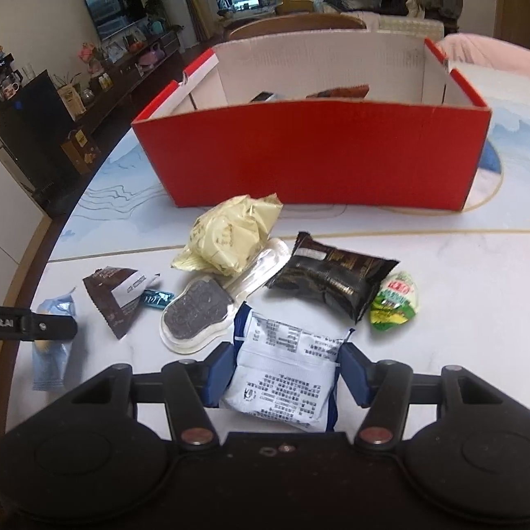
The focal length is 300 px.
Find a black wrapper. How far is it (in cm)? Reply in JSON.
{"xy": [331, 277], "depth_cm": 19.5}
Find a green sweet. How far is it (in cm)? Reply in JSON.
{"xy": [394, 304], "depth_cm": 18.8}
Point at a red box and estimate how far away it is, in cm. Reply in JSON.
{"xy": [319, 155], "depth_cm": 21.4}
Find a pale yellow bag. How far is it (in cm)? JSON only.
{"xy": [229, 239], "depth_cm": 20.2}
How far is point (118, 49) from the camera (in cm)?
223.9
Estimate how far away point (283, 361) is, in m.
0.141
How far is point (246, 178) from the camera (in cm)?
24.6
